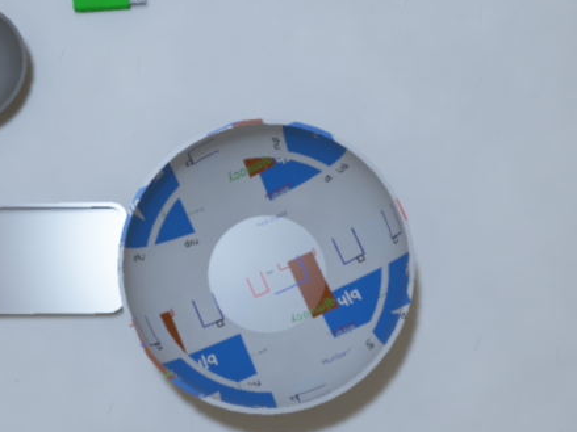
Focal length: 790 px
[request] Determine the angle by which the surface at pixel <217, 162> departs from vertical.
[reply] Around 35°.
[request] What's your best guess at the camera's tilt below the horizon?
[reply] Around 79°.
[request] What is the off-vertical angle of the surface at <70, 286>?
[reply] Around 90°.
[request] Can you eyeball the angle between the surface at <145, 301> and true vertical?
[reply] Around 30°.
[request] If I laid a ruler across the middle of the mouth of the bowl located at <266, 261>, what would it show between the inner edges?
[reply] Around 7 in.
